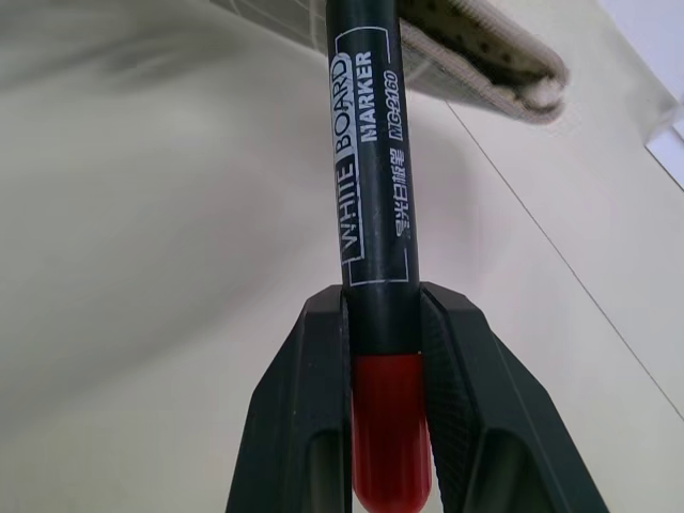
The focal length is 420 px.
- distance camera to the surface at (x=361, y=330): 87 mm
- distance camera to the surface at (x=59, y=73): 166 mm
- distance camera to the surface at (x=667, y=172): 408 mm
- distance camera to the surface at (x=134, y=51): 185 mm
- distance camera to the surface at (x=639, y=111): 413 mm
- distance camera to the surface at (x=457, y=41): 119 mm
- depth reading for the surface at (x=488, y=99): 130 mm
